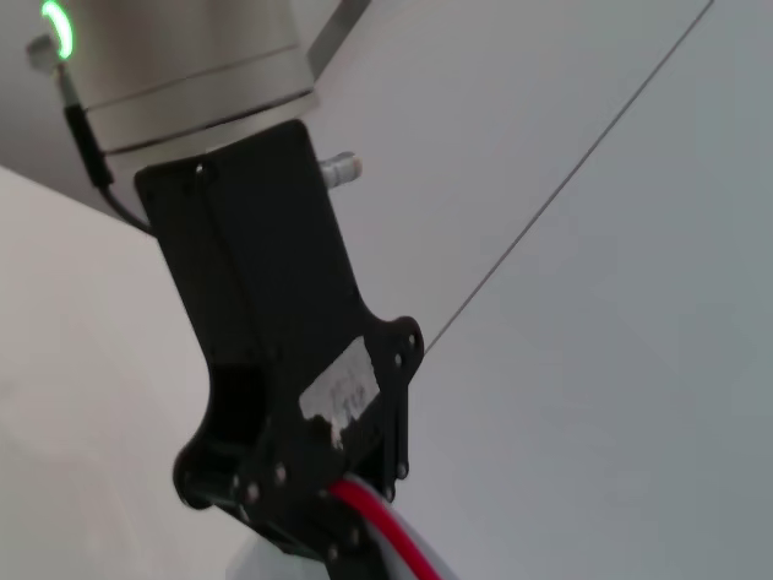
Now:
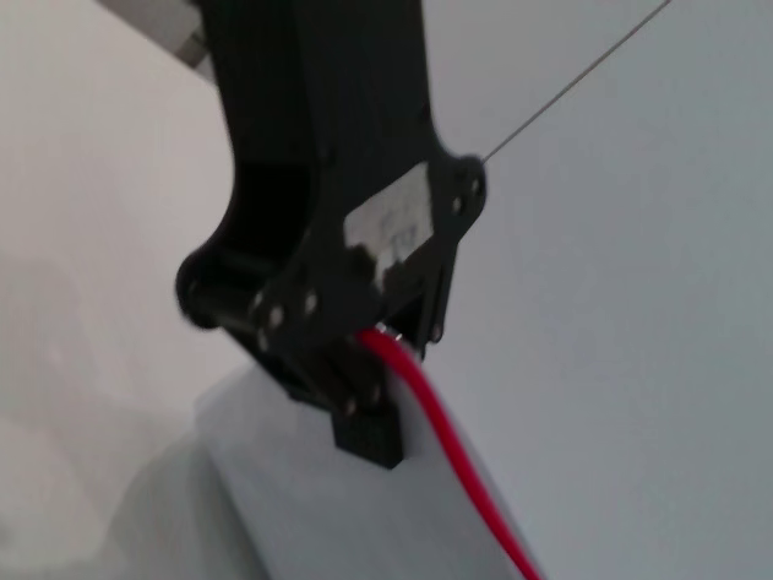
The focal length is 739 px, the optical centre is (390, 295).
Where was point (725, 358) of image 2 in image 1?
[709, 438]
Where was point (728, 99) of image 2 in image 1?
[658, 204]
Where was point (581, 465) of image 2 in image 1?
[600, 566]
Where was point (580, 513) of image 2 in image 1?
out of view
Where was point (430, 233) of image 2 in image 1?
[377, 390]
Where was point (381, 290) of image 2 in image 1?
[341, 447]
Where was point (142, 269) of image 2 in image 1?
[160, 450]
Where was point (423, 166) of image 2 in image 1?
[360, 338]
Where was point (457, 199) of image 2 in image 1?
[397, 355]
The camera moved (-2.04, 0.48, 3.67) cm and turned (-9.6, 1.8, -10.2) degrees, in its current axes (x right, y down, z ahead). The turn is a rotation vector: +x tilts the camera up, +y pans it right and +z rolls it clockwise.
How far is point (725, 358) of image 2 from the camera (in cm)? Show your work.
Match in image 1: (709, 438)
Lens distortion: small
With the camera's turn undone = (709, 438) rotated by (9.6, -1.8, 10.2) degrees = (656, 362)
Disparity in x = 656 - 725 = -69 px
Pixels from centre = 656 - 390 = 266 px
Depth = (focal length * move right - pixels from centre * move ahead) / disparity = (739 * (-2.04) - 266 * 3.67) / (-69) = (-1507.56 - 976.22) / (-69) = -2483.78 / (-69) = 36.0 cm
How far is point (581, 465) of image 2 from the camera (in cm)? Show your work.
Match in image 1: (600, 566)
Lens distortion: small
With the camera's turn undone = (600, 566) rotated by (9.6, -1.8, 10.2) degrees = (528, 460)
Disparity in x = 528 - 581 = -53 px
Pixels from centre = 528 - 390 = 138 px
Depth = (focal length * move right - pixels from centre * move ahead) / disparity = (739 * (-2.04) - 138 * 3.67) / (-53) = (-1507.56 - 506.46) / (-53) = -2014.02 / (-53) = 38.0 cm
